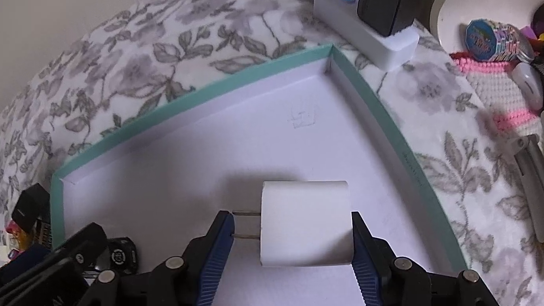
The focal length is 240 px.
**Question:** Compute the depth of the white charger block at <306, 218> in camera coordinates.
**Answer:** 10.2 cm

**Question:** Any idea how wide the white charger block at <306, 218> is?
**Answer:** 3.9 cm

